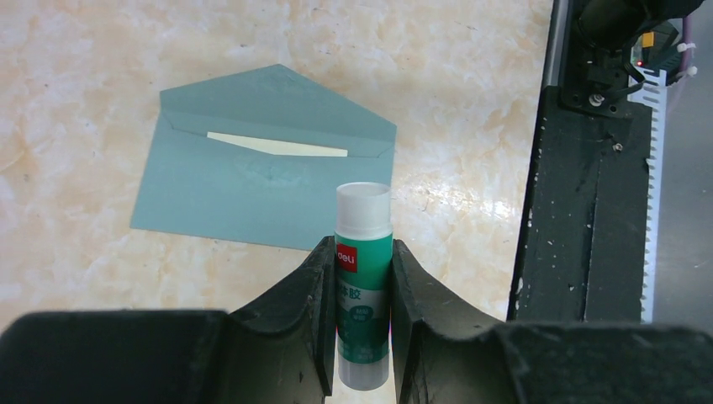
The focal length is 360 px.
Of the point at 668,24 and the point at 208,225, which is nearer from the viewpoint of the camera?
the point at 208,225

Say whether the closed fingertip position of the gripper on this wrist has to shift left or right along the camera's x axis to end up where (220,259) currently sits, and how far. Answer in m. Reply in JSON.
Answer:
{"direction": "left", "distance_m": 0.122}

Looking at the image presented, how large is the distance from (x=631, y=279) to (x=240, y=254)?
14.05 inches

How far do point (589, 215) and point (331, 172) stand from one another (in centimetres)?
25.1

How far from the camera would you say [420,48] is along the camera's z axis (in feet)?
1.23

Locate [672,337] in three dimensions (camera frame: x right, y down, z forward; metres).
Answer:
(0.029, 0.012, 0.033)

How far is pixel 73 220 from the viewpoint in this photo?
307 mm

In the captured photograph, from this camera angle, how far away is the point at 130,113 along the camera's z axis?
332mm

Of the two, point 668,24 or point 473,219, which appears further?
point 668,24

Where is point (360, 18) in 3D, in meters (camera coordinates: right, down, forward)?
(-0.002, -0.189, 0.375)

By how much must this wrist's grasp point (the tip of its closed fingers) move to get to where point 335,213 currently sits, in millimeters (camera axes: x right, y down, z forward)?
(-25, -9, 179)

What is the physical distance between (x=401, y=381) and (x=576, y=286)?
30.3 centimetres

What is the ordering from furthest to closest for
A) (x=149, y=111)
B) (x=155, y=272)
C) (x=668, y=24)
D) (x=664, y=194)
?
1. (x=668, y=24)
2. (x=664, y=194)
3. (x=149, y=111)
4. (x=155, y=272)

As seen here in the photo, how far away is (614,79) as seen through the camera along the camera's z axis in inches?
14.47

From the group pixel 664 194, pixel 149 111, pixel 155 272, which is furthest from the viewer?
pixel 664 194

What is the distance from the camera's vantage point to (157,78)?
1.120 ft

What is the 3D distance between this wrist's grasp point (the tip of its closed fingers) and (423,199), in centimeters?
20.0

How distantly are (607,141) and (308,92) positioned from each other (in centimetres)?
30.3

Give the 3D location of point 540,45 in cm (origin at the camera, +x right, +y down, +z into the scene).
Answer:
(19.2, -16.9, 38.9)

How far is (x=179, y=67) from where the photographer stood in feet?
1.13

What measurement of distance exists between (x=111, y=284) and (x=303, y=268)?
0.27 meters

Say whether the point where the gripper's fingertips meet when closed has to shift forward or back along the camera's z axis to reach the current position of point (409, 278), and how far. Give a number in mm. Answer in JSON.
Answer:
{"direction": "back", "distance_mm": 48}

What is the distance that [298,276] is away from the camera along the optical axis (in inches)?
4.02

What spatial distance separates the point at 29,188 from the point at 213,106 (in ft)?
0.56

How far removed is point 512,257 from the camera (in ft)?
1.10

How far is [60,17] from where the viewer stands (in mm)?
345

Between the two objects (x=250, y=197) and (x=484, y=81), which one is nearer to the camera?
(x=250, y=197)
